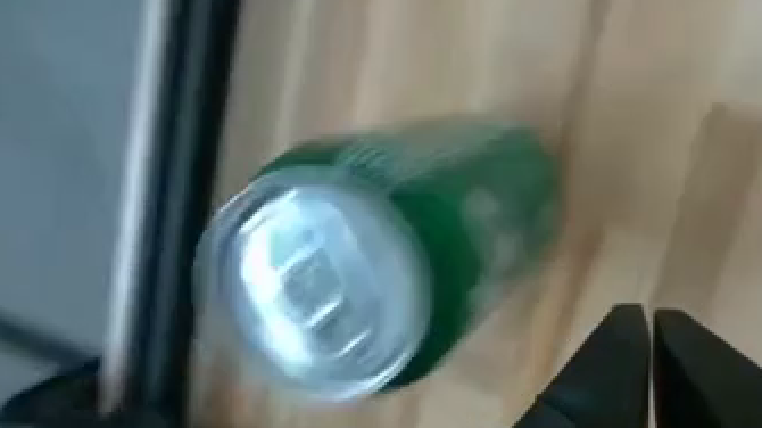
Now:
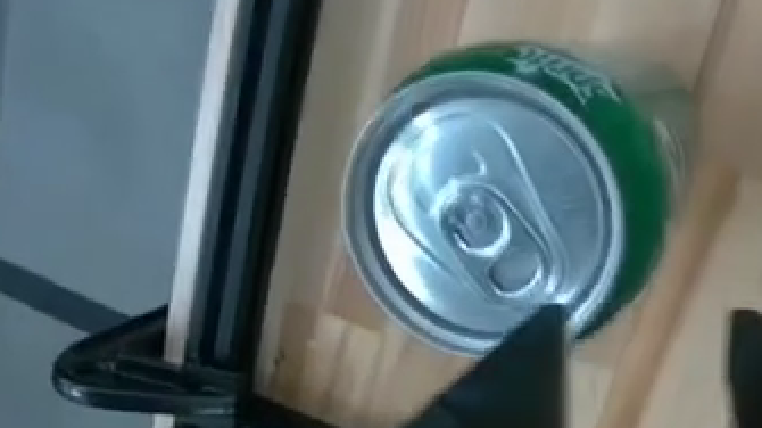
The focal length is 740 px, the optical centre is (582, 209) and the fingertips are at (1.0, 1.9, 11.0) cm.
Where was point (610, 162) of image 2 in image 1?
[413, 243]
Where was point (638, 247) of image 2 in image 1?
[444, 312]
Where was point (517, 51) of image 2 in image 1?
[348, 145]
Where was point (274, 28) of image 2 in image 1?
[189, 102]
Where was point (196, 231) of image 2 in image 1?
[125, 284]
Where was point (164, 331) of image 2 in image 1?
[97, 382]
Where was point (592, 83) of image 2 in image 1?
[401, 174]
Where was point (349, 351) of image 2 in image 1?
[270, 396]
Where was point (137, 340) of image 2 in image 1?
[74, 389]
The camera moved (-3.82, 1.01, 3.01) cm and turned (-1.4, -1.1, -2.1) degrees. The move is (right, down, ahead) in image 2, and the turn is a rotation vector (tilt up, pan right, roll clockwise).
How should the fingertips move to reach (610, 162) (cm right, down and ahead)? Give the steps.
Match in image 1: (413, 243)
Lens distortion: small
With the camera's turn undone = (413, 243) rotated by (1.4, 1.1, 2.1) degrees = (427, 219)
Shift in x = 427 − 610 = -183 px
Pixels from centre = 427 − 582 = -155 px
Depth = (focal length × move right − pixels from centre × move ahead) / shift = (740 × (-3.82) − (-155) × 3.01) / (-183) = (-2826.8 − (-466.55)) / (-183) = -2360.25 / (-183) = 12.9 cm
Right of the camera = (x − centre x) × depth / focal length = (610 − 582) × 12.9 / 740 = 0.5 cm
Down from the camera = (y − centre y) × depth / focal length = (162 − 209) × 12.9 / 740 = -0.8 cm
Offset = (right, down, depth) − fingertips = (0.5, -0.8, 12.9) − (1.0, 1.9, 11.0) = (-0.5, -2.7, 1.9) cm
Would the fingertips close on that exact spot? no
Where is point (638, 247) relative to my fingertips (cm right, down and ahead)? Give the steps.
Match in image 1: (444, 312)
Lens distortion: small
With the camera's turn undone = (444, 312) rotated by (1.4, 1.1, 2.1) degrees = (456, 288)
Shift in x = 456 − 638 = -182 px
Pixels from centre = 456 − 582 = -126 px
Depth = (focal length × move right − pixels from centre × move ahead) / shift = (740 × (-3.82) − (-126) × 3.01) / (-182) = (-2826.8 − (-379.26)) / (-182) = -2447.54 / (-182) = 13.4 cm
Right of the camera = (x − centre x) × depth / focal length = (638 − 582) × 13.4 / 740 = 1.0 cm
Down from the camera = (y − centre y) × depth / focal length = (247 − 209) × 13.4 / 740 = 0.7 cm
Offset = (right, down, depth) − fingertips = (1.0, 0.7, 13.4) − (1.0, 1.9, 11.0) = (0.0, -1.2, 2.4) cm
Would the fingertips close on that exact spot? no
